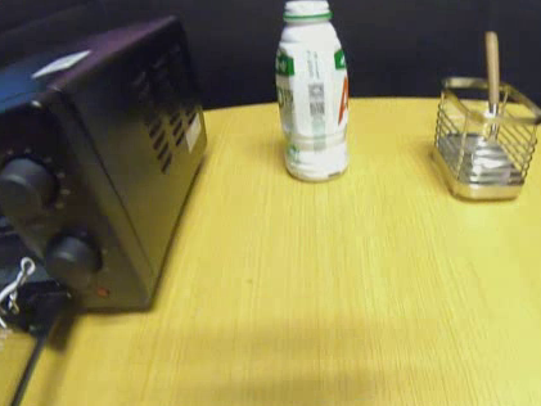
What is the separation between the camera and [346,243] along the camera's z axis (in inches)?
13.18

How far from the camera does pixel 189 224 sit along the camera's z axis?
0.396 m

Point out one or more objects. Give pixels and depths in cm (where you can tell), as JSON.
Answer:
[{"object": "pale wood-grain desk", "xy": [437, 312], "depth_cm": 25.8}, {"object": "black toaster oven", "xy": [50, 174], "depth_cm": 21.7}, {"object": "wire basket", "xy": [487, 140]}, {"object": "white bottle", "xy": [314, 88], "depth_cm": 36.4}]

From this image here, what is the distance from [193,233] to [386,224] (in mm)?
172

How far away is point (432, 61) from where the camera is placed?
684 mm

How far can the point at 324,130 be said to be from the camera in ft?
1.306

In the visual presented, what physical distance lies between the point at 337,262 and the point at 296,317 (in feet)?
0.212

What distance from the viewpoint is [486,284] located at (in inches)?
10.70

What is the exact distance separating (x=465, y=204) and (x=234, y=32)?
0.498 m

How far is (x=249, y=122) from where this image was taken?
586mm

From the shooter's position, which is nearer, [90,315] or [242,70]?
[90,315]

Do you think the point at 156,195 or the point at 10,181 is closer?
the point at 10,181

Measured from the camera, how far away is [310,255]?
0.330 m

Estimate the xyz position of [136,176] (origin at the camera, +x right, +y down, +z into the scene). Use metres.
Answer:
(-0.095, -0.025, 0.291)

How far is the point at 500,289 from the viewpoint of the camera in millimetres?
265

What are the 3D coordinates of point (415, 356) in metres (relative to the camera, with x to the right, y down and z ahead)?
(0.089, 0.107, 0.231)

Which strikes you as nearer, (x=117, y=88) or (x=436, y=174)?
(x=117, y=88)

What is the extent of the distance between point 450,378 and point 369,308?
0.079m
